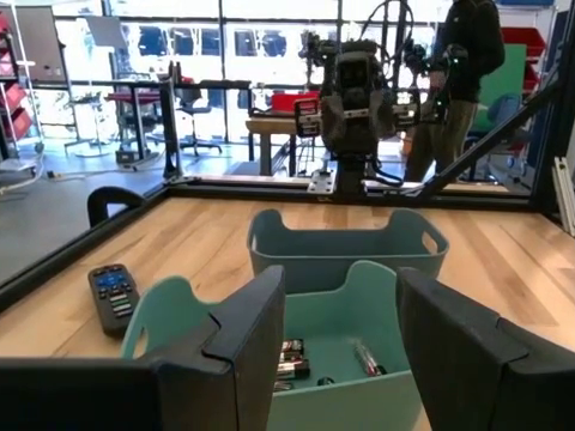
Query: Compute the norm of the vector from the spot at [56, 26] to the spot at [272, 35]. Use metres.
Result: 1.79
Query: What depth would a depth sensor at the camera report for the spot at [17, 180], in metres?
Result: 3.37
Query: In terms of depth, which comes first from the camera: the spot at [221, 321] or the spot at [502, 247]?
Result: spot at [221, 321]
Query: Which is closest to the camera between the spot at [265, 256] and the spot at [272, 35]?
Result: spot at [265, 256]
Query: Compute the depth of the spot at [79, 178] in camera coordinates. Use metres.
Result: 3.33
